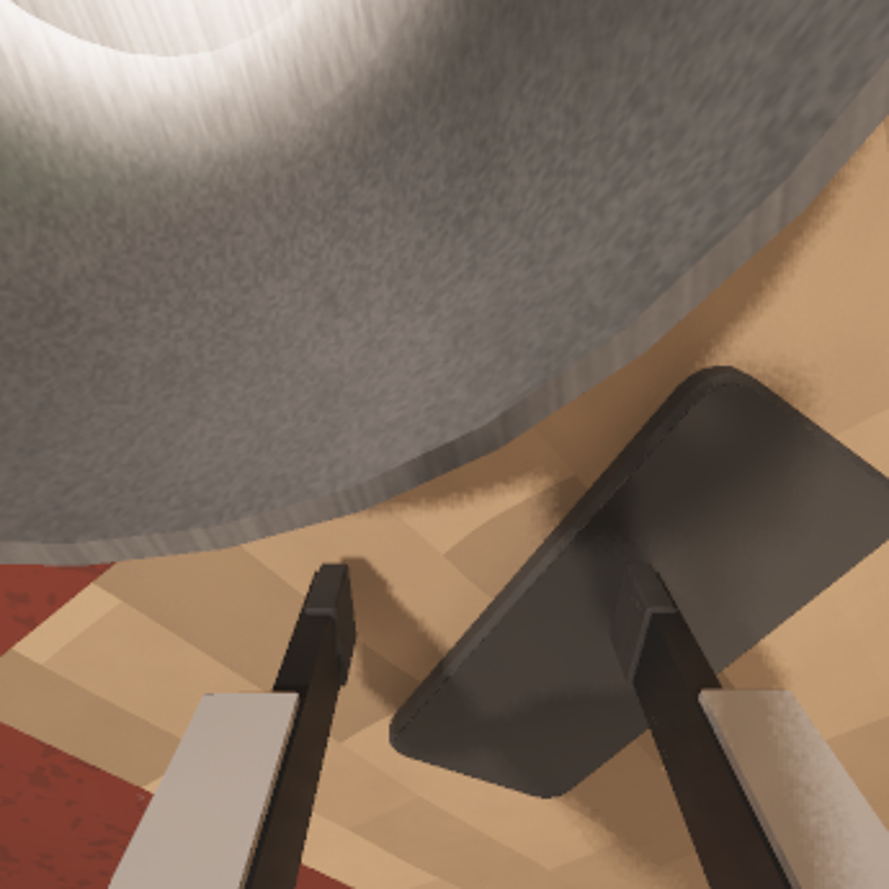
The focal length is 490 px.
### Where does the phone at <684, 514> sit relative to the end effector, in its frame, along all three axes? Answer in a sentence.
Move 47 millimeters right, 26 millimeters up and 1 millimeter forward.

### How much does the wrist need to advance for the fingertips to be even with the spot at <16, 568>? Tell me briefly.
Looks like 6 millimeters.

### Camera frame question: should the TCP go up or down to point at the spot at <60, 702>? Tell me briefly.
Down in the wrist-cam view.

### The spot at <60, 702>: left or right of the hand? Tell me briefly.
The spot at <60, 702>? left.

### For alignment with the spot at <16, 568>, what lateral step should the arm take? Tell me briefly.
Looks like 123 millimeters left.

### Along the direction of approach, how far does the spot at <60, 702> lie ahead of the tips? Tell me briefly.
Around 6 millimeters forward.

